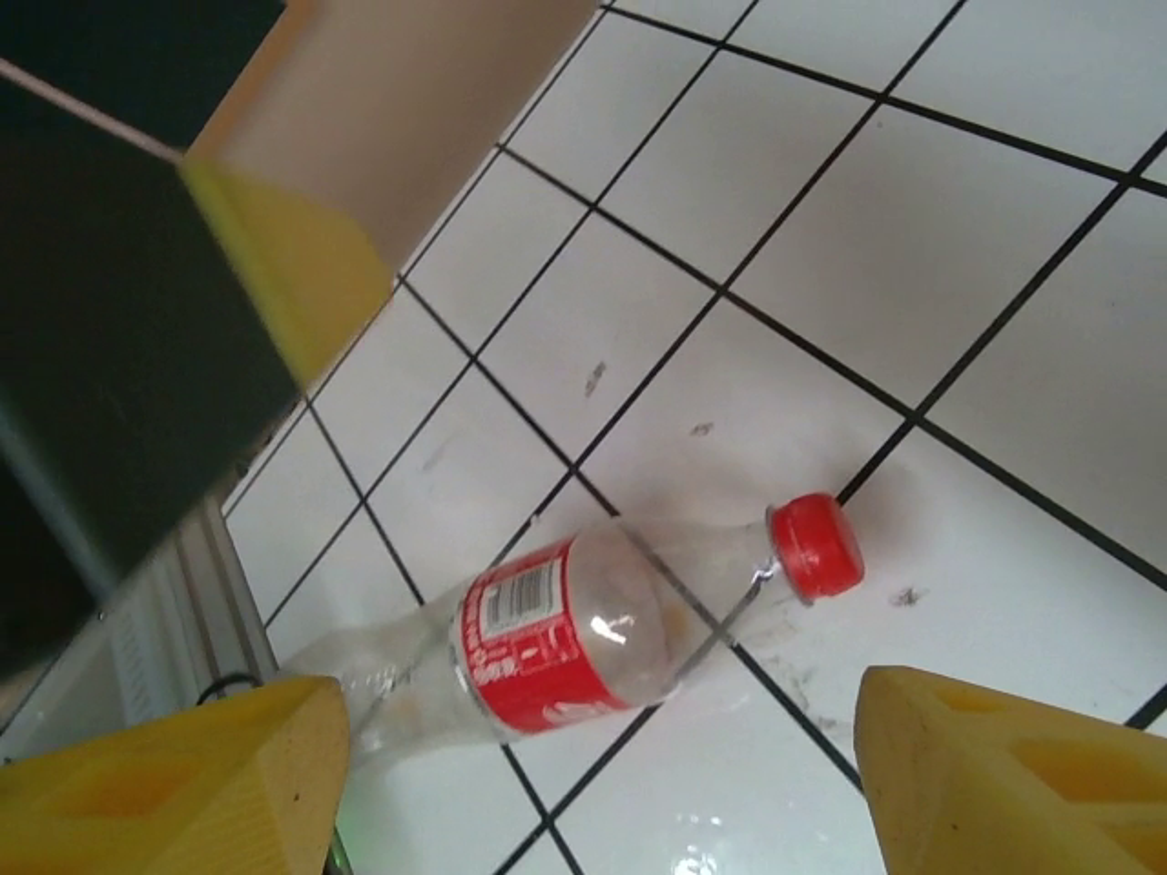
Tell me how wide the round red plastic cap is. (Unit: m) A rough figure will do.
0.02 m

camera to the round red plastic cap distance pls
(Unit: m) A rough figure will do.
0.20 m

